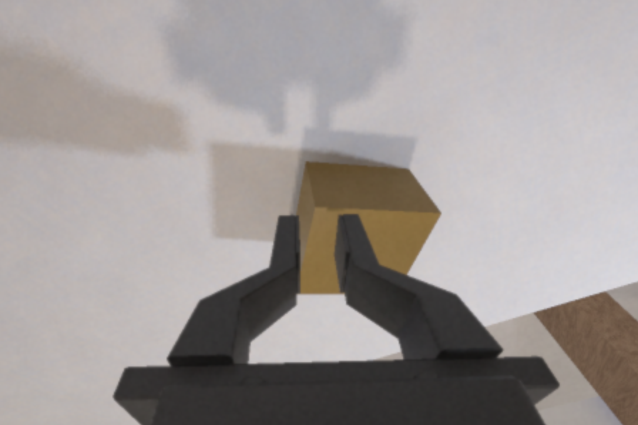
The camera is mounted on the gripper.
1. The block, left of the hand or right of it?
Right
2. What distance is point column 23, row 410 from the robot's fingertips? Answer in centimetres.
40.0cm
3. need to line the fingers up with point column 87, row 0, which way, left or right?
Left
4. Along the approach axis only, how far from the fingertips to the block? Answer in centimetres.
1.9cm
